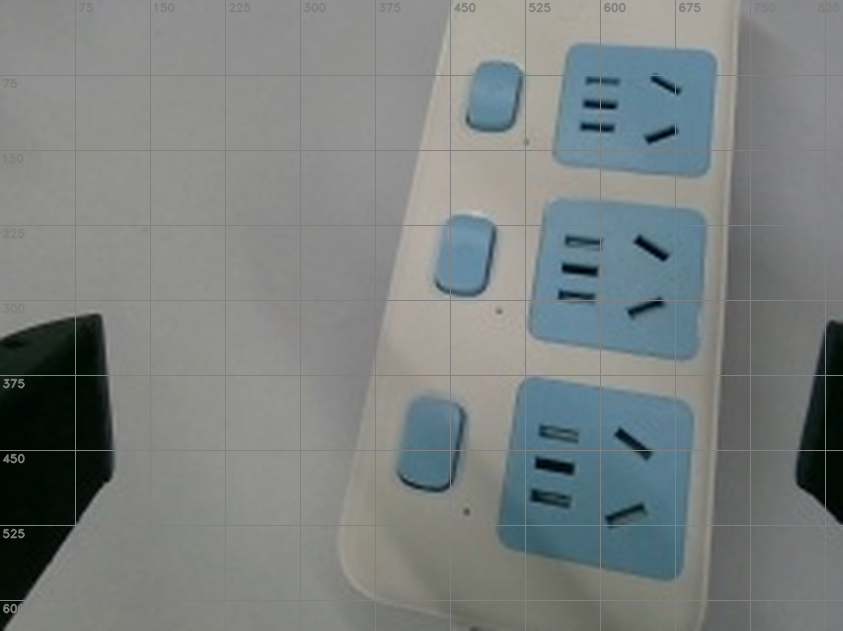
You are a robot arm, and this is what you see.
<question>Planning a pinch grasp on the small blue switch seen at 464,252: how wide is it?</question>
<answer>0.012 meters.</answer>
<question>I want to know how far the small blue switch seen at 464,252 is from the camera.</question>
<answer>0.160 meters.</answer>
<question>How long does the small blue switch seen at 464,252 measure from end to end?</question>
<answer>0.018 meters.</answer>
